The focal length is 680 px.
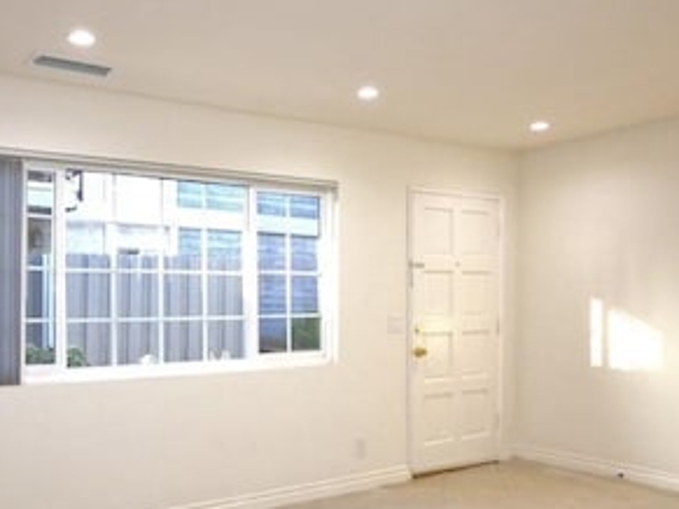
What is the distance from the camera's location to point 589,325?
5.39m

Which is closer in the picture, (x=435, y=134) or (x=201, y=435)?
(x=201, y=435)

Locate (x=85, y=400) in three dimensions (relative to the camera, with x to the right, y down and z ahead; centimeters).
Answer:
(-142, 81, 363)

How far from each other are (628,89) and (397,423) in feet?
8.69

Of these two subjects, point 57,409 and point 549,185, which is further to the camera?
point 549,185

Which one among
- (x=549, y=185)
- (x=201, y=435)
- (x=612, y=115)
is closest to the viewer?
(x=201, y=435)

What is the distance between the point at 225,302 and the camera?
4.35 metres

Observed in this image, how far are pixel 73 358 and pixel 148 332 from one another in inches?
18.3

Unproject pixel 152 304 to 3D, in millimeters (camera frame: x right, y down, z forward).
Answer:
(-1149, 309, 4037)

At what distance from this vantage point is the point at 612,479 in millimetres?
5065

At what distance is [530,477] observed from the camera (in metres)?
5.13

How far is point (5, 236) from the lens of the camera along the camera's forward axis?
11.4 feet

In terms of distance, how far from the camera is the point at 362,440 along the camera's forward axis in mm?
4769

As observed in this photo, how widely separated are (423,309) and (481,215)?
0.99 metres

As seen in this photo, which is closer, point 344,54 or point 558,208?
point 344,54

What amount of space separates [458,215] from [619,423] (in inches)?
76.2

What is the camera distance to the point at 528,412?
5.73 metres

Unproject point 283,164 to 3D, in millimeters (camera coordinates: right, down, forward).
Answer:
(-390, -588, 4517)

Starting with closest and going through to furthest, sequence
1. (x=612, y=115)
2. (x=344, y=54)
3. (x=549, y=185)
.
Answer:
(x=344, y=54) < (x=612, y=115) < (x=549, y=185)

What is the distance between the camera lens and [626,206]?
17.1ft

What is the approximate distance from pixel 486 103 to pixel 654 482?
9.46 feet

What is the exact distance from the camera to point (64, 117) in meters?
3.67

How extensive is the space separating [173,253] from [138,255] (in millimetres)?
226
